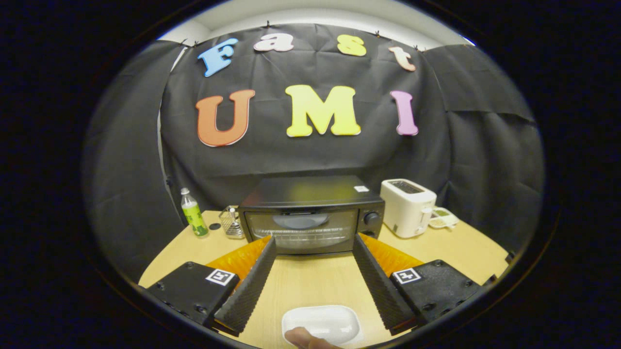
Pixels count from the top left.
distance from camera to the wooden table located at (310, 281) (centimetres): 29.7
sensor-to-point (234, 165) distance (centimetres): 64.2
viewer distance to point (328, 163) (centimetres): 70.5
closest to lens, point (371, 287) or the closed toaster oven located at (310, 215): point (371, 287)
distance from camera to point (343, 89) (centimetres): 67.4
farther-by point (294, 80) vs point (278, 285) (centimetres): 35.3
